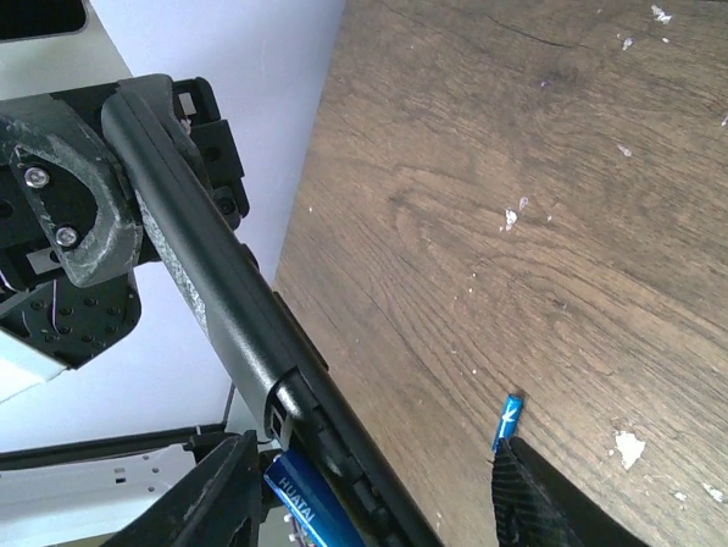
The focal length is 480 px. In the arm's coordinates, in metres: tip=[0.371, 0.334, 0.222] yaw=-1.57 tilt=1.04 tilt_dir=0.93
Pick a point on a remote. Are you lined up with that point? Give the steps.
Remote: at (315, 510)
Where the gripper would land if it went straight down: (395, 464)
Gap right in the picture ≈ -0.003 m
Gap up in the picture ≈ -0.007 m
Picture right, in the arm's axes = (cos(yaw), sin(yaw)) = (cos(-1.57), sin(-1.57)) = (0.001, -1.000)
Picture up, in the arm's axes = (-sin(yaw), cos(yaw)) = (1.000, 0.001)
Move = gap right × picture right + gap up × picture up = -0.003 × (0.001, -1.000) + (-0.007) × (1.000, 0.001) = (-0.007, 0.003) m
Goal = tip + move = (0.371, 0.334) + (-0.007, 0.003) = (0.364, 0.337) m
Distance to move = √((-0.007)² + 0.003²) = 0.008 m
Lined up (within 0.02 m)? 0.008 < 0.02, so yes
